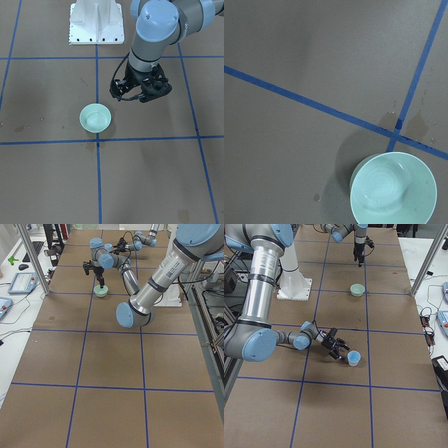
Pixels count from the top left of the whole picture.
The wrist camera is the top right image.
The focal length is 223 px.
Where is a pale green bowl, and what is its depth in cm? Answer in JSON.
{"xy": [394, 191], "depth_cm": 33.6}
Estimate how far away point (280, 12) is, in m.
0.322
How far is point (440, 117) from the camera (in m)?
0.341
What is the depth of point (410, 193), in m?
0.328
